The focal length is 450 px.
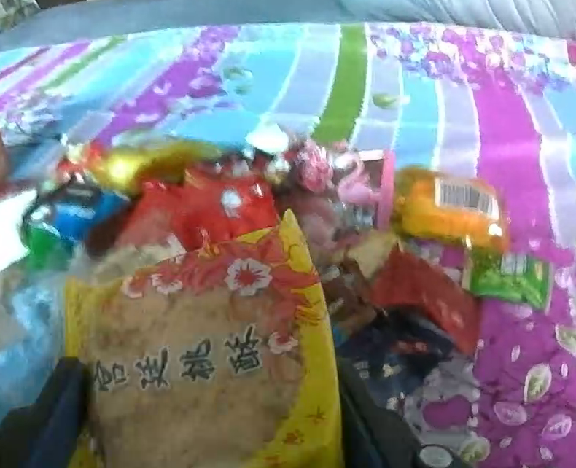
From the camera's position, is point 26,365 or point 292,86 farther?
point 292,86

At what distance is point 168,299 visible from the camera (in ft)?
0.363

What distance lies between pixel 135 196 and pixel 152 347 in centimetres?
24.4

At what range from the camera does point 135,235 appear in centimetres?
28.2

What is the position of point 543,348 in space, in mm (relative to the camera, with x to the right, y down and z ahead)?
(169, 69, 250)

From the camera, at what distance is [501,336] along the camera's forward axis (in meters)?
0.262

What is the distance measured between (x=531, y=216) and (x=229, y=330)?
0.336m

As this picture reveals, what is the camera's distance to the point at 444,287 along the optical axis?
0.879ft

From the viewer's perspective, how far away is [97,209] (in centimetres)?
30.0

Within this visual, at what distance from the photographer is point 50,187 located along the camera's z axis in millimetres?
347

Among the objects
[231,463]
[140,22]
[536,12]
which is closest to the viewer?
[231,463]

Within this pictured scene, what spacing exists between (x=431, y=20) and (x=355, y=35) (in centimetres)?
18.3

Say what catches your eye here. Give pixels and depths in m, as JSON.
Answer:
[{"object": "orange bag", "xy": [449, 208], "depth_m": 0.301}]

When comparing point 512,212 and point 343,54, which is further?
point 343,54

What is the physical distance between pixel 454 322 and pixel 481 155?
22.7 cm

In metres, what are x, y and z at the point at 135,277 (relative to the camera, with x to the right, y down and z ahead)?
(-0.042, 0.012, 0.117)

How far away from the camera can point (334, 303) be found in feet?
0.849

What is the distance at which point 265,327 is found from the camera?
4.04 inches
